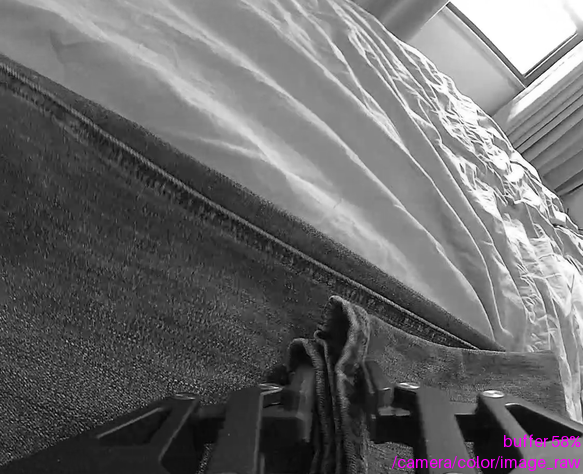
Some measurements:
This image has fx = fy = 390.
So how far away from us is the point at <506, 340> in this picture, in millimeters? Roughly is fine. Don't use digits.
three hundred eighteen millimetres
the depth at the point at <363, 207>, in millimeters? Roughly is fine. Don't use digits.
two hundred ninety-five millimetres
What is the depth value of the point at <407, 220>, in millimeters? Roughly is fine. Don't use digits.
three hundred twelve millimetres
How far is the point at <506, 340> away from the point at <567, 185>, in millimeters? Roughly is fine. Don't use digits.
two thousand fifteen millimetres
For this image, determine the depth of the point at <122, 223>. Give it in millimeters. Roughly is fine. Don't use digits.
one hundred forty-seven millimetres
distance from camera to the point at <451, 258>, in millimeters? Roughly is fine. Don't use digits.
three hundred forty millimetres
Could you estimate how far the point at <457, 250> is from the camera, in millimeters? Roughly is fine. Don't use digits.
three hundred forty-seven millimetres
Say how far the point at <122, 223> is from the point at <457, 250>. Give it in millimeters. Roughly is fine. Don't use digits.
three hundred two millimetres
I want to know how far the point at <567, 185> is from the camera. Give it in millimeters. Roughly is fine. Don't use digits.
one thousand seven hundred seventy-three millimetres
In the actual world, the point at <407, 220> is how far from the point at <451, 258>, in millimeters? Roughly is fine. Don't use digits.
sixty-eight millimetres
